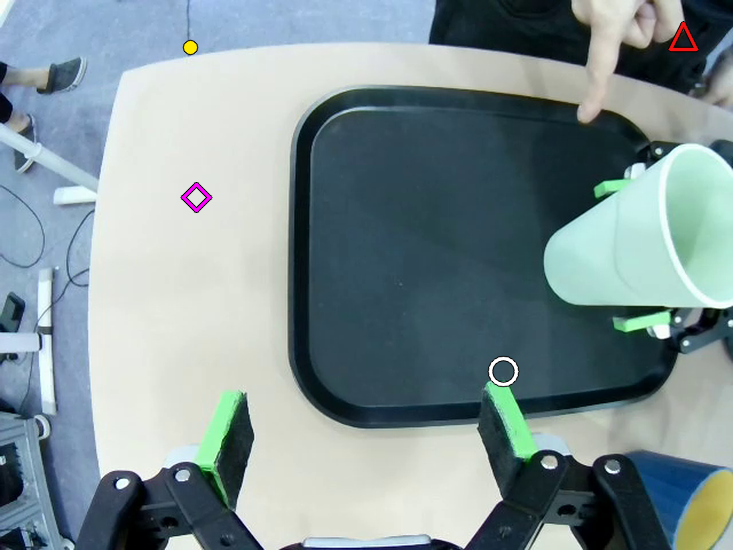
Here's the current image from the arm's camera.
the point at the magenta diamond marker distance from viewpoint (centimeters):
31.6
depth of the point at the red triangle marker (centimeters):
29.7
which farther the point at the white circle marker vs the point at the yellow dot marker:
point at the yellow dot marker
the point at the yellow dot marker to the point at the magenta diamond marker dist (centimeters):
130.8
